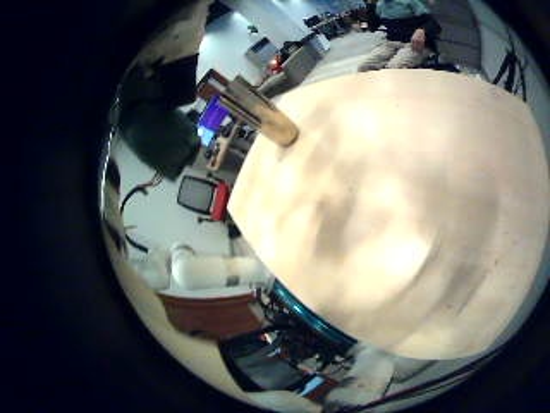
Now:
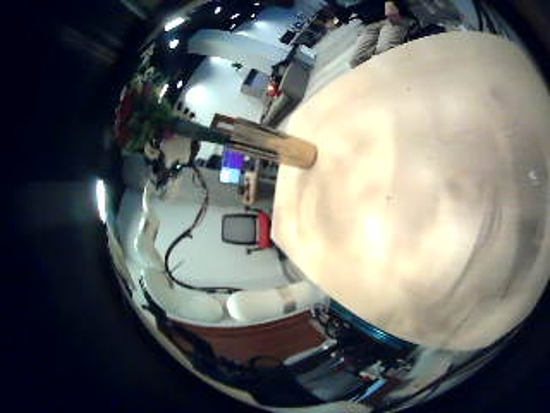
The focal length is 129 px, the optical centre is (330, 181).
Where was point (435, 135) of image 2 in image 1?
[410, 154]
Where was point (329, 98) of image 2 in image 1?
[327, 91]
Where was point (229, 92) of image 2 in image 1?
[233, 51]
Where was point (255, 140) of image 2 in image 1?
[245, 101]
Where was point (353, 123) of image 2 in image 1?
[341, 120]
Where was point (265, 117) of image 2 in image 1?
[258, 88]
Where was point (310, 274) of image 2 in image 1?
[258, 254]
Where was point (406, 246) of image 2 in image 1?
[357, 244]
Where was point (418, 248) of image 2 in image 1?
[368, 248]
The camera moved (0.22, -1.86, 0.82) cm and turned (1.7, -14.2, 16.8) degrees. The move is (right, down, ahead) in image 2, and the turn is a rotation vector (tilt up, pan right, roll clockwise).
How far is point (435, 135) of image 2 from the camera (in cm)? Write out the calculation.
In image 1: (410, 154)
Lens distortion: too large to triangulate
Depth by eye ≈ 18.3 cm
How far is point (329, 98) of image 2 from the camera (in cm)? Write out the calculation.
In image 1: (327, 91)
Lens distortion: too large to triangulate
Depth by eye ≈ 45.2 cm
